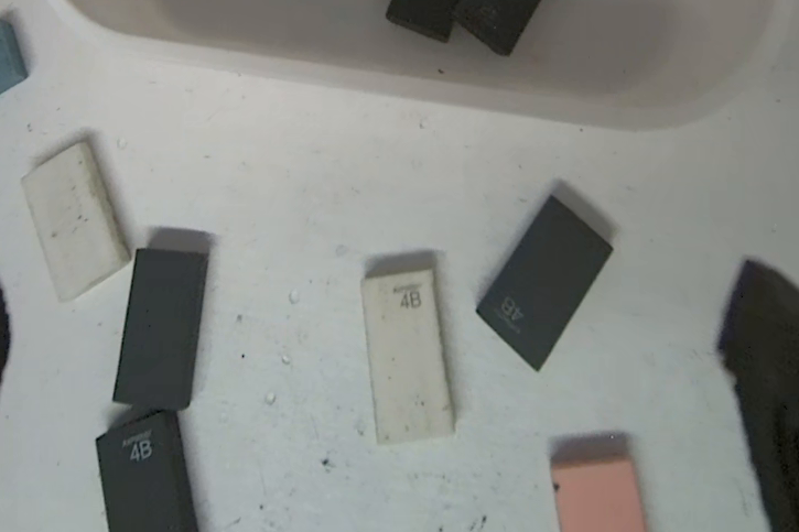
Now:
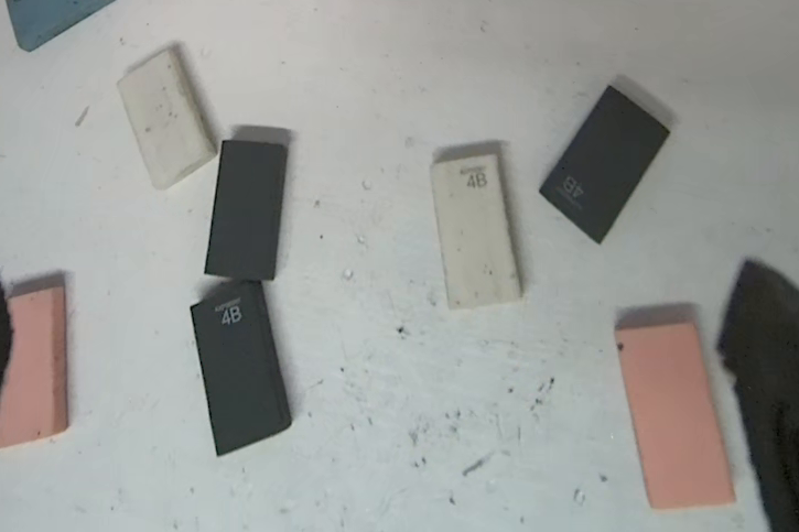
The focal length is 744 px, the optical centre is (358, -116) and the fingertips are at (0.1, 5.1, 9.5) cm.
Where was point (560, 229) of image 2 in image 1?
[496, 352]
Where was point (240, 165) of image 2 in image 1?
[155, 278]
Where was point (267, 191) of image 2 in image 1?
[184, 305]
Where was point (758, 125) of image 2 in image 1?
[705, 240]
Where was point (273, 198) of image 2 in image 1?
[192, 313]
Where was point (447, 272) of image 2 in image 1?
[377, 401]
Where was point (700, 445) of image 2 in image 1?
out of view
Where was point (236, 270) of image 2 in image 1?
[147, 397]
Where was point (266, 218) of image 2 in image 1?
[182, 337]
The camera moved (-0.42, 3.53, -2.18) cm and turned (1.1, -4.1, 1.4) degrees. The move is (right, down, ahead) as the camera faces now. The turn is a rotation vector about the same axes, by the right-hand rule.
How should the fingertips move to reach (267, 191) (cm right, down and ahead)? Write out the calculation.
Match in image 1: (184, 305)
Lens distortion: small
Corrected for the turn = (184, 305) rotated by (-1.1, 4.1, -1.4) degrees = (248, 322)
Shift in y = 322 - 191 = 131 px
Pixels from centre = 322 - (-116) = 438 px
Depth = (focal length * move down - pixels from centre * move ahead) / shift = (744 * 3.53 - 438 * (-2.18)) / 131 = (2626.32 - (-954.84)) / 131 = 3581.16 / 131 = 27.3 cm
Right of the camera ~ -3.4 cm
Down from the camera ~ 10.5 cm
From the fingertips = (right, down, depth) - fingertips = (-3.4, 10.5, 27.3) - (0.1, 5.1, 9.5) = (-3.5, 5.4, 17.8) cm
If I closed now, would that point be between the fingertips? no
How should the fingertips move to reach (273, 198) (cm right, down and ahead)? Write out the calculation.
Match in image 1: (192, 313)
Lens distortion: small
Corrected for the turn = (192, 313) rotated by (-1.1, 4.1, -1.4) degrees = (256, 330)
Shift in y = 330 - 198 = 132 px
Pixels from centre = 330 - (-116) = 446 px
Depth = (focal length * move down - pixels from centre * move ahead) / shift = (744 * 3.53 - 446 * (-2.18)) / 132 = (2626.32 - (-972.28)) / 132 = 3598.6 / 132 = 27.3 cm
Right of the camera ~ -3.1 cm
Down from the camera ~ 10.8 cm
From the fingertips = (right, down, depth) - fingertips = (-3.1, 10.8, 27.3) - (0.1, 5.1, 9.5) = (-3.2, 5.7, 17.8) cm
If I closed now, would that point be between the fingertips? no
